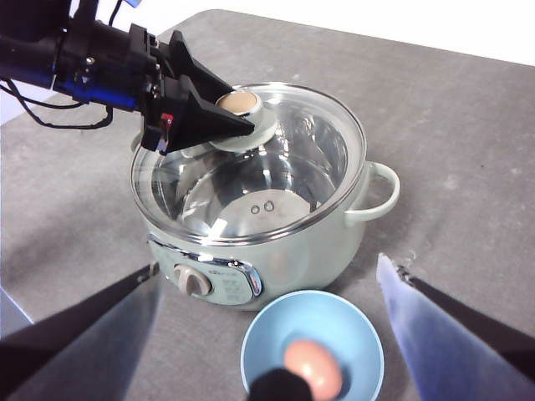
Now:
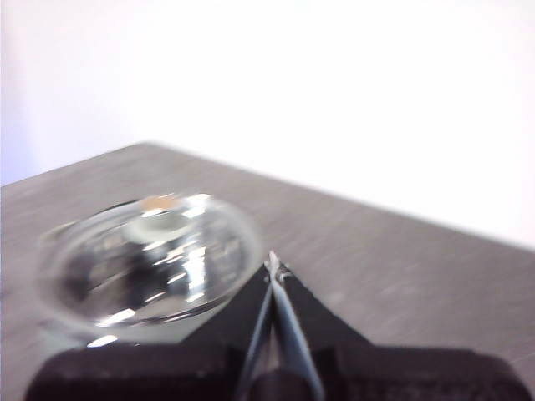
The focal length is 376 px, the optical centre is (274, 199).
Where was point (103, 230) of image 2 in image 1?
hidden
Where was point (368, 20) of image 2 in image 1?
out of view
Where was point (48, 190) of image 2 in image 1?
hidden
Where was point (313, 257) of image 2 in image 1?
[418, 135]
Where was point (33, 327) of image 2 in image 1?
[138, 227]
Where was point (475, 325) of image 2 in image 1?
out of view
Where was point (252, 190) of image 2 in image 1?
[337, 55]
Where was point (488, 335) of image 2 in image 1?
out of view
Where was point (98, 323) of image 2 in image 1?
[198, 243]
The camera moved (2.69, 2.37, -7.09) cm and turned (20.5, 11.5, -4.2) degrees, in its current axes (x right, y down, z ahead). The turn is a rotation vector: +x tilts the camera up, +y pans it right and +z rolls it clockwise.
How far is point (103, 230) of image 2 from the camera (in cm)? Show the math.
Match in image 1: hidden, so can't triangulate
Depth: about 47.5 cm
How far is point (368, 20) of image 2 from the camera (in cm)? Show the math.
Match in image 1: out of view, so can't triangulate
Depth: about 70.8 cm
